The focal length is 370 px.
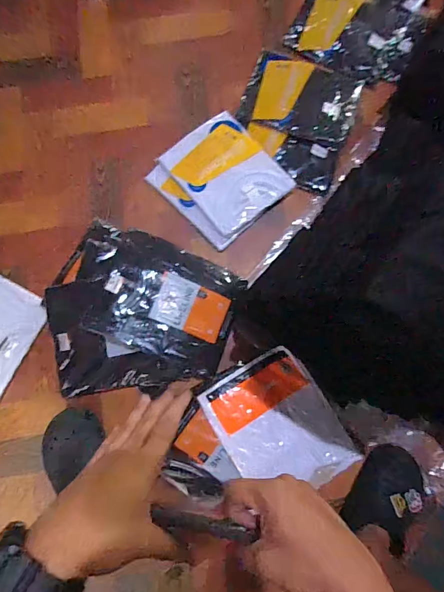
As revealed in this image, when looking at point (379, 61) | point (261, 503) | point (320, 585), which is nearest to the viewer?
point (320, 585)

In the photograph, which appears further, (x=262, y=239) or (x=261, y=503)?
(x=262, y=239)

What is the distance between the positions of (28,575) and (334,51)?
1.037 m

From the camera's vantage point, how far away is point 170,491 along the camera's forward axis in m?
0.682

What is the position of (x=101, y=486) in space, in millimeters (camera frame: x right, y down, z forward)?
(-91, 144, 282)

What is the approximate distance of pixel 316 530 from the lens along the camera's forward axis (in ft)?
0.963

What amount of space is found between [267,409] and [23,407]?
0.479 m

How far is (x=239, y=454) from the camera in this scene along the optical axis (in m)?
0.678

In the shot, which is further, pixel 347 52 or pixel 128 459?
pixel 347 52

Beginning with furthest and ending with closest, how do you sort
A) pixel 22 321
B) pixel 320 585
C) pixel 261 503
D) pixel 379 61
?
pixel 379 61, pixel 22 321, pixel 261 503, pixel 320 585

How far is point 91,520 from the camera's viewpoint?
0.860 feet

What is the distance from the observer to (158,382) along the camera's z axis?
0.696 metres

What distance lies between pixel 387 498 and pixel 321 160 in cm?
68.1

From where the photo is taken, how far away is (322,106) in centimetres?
83.0

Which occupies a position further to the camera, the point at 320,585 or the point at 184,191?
the point at 184,191

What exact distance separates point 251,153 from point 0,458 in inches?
31.37

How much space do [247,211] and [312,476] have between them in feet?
1.747

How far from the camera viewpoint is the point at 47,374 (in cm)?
74.3

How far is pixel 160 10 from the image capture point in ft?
2.997

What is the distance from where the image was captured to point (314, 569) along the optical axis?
0.908 ft

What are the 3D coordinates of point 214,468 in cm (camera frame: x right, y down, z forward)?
(-1.4, 32.2, 69.5)

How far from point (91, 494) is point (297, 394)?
0.509 meters

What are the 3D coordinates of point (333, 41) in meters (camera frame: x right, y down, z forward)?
(0.260, -0.590, 0.866)
